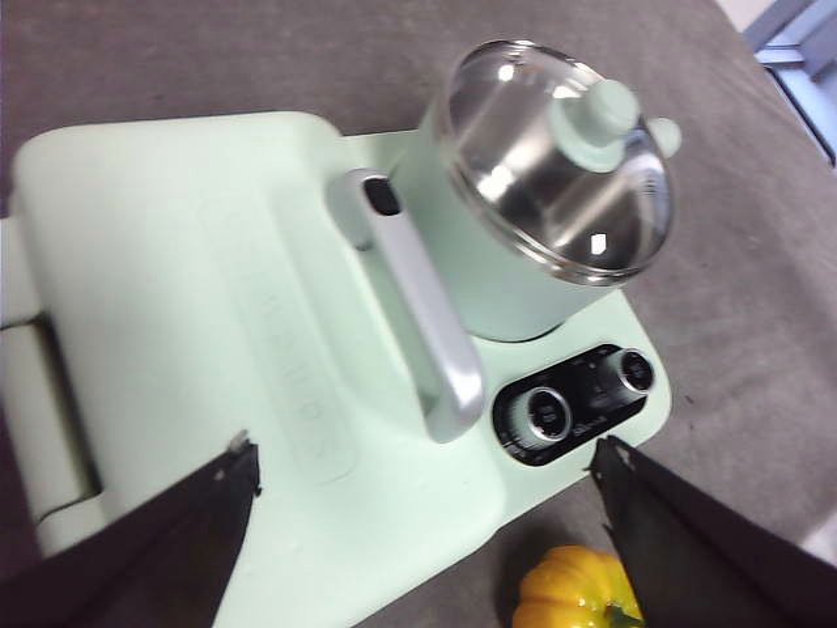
### If the wrist turned the camera toward the lid, would it be turning left or right?
Right

### For a loop over y counting down from height-1 in top-left-origin pixel coordinates, which is reached first, the lid or the yellow pumpkin?
The yellow pumpkin

### To approach the lid from its side facing away from the gripper, should you come in from the left or right, in the camera's view?
Right

### In the camera image, if the gripper moves a little to the left, is it moving away from or toward the yellow pumpkin?
Away from

### A hand reaching in from which edge of the photo is less likely to knock the yellow pumpkin, right or left?
Left

